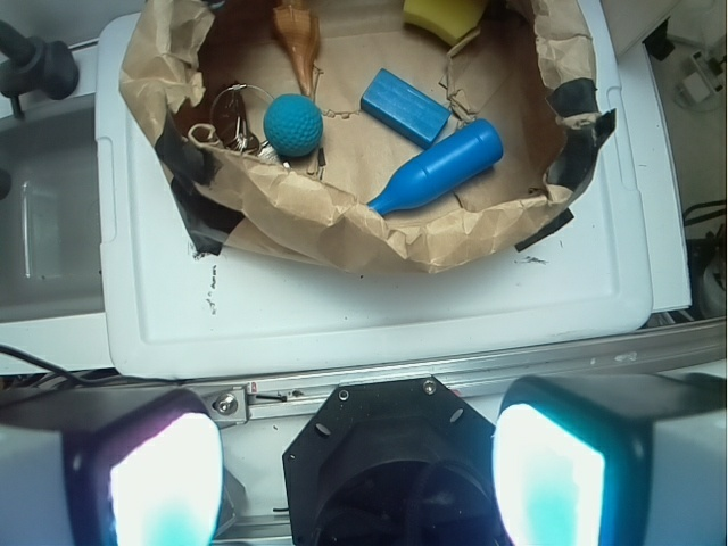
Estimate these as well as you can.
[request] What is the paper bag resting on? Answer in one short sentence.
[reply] The paper bag is resting on a white plastic lid.
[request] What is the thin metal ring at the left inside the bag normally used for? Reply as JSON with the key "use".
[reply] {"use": "holding keys together"}
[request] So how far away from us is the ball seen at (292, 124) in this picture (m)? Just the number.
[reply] 0.255
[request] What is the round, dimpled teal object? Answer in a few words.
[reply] A textured ball
